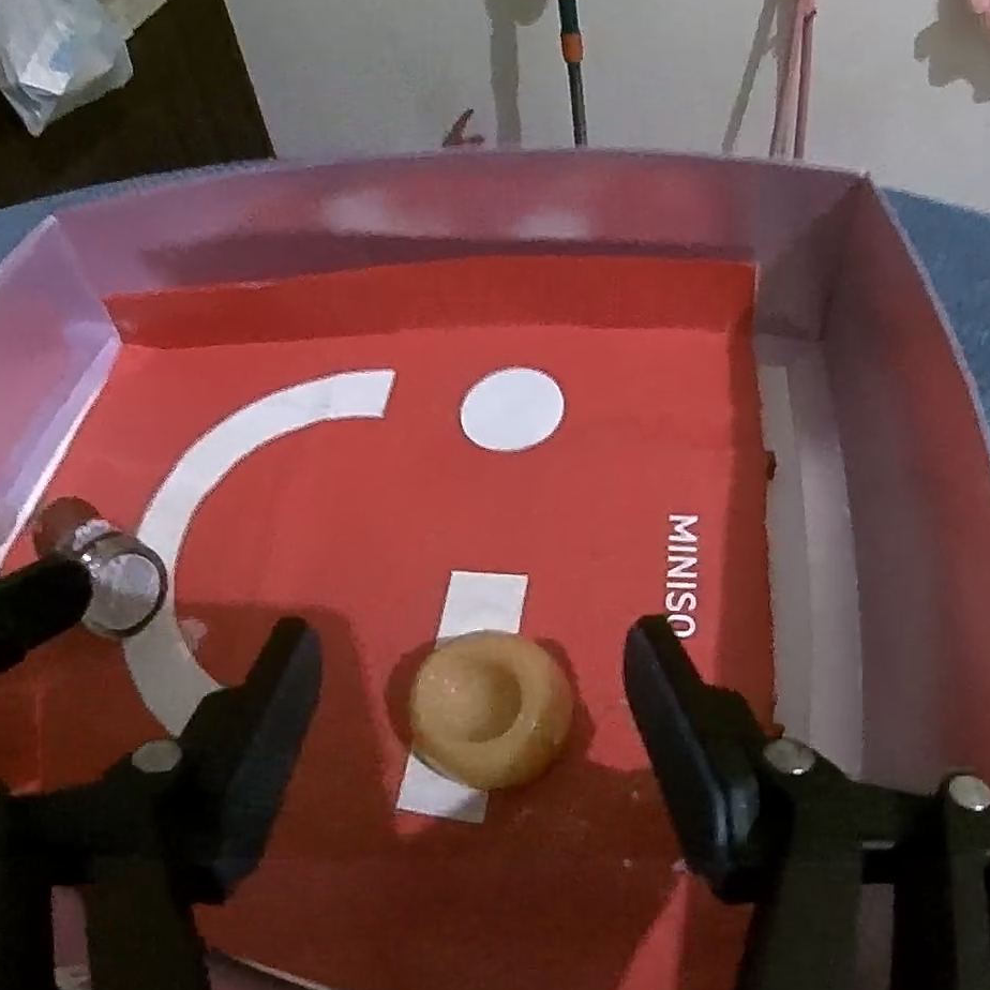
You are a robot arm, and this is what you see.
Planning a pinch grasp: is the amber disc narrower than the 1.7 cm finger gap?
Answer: no
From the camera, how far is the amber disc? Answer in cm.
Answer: 13.1
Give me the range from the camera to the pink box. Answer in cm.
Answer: 11.6
